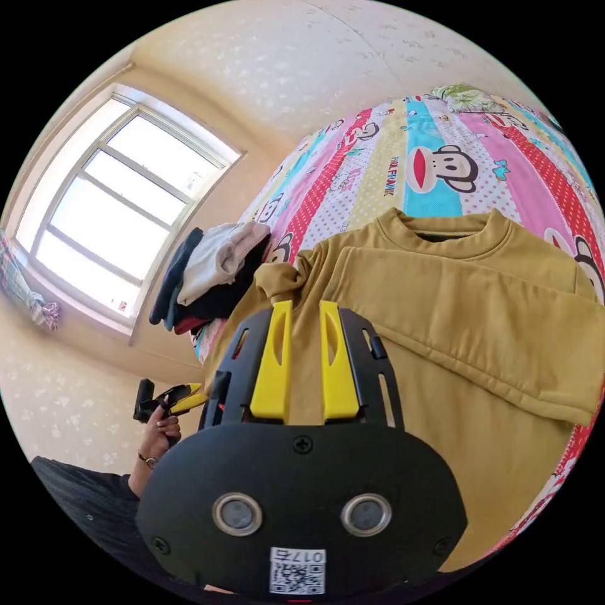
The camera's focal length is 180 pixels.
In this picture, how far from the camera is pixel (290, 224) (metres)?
I'd say 0.491m.
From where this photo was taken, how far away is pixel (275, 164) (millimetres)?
Looks like 1355mm.
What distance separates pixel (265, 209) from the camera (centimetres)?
The depth is 70.8cm.
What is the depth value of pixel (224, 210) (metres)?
Its depth is about 1.248m.
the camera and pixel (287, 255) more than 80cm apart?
no
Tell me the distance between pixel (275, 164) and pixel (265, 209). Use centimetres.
~115.0cm
